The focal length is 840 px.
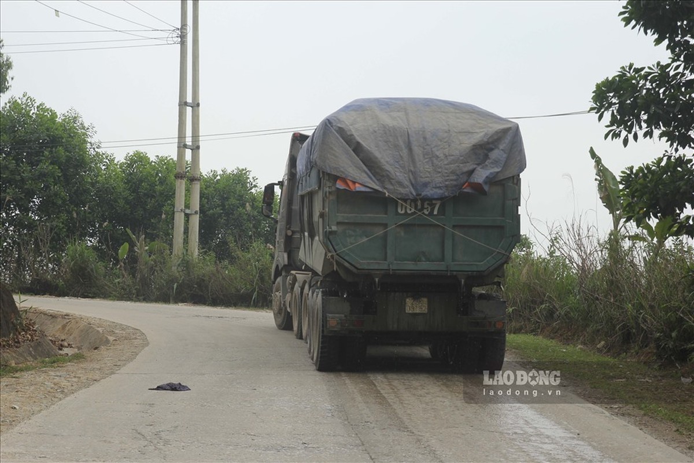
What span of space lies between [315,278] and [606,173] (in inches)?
285

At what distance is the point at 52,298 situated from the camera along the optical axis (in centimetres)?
2823

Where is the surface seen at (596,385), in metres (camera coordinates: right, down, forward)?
(3.16, 1.95, 10.60)

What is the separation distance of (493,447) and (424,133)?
5.18 meters

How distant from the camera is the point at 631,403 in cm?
947

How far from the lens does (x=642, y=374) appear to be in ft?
37.6

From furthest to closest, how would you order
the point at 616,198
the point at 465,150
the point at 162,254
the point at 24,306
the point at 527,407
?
1. the point at 162,254
2. the point at 24,306
3. the point at 616,198
4. the point at 465,150
5. the point at 527,407

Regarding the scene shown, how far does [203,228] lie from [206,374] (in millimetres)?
35457

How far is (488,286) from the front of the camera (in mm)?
13023

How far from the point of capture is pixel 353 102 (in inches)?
473

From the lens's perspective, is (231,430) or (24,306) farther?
(24,306)

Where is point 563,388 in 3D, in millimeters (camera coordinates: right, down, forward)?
(2698, 1954, 10461)

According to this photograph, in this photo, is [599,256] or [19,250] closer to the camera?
[599,256]

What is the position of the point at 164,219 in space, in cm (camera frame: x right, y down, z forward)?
(-870, -59, 3994)

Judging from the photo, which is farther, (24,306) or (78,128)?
(78,128)

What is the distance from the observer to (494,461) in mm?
6625

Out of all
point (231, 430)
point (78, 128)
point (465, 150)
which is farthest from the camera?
point (78, 128)

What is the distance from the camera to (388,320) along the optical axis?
1113cm

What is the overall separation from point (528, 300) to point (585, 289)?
2804 millimetres

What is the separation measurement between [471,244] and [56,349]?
7.11 metres

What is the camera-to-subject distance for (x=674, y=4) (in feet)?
31.7

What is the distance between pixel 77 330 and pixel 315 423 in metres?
11.2

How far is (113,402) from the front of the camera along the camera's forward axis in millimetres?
8820
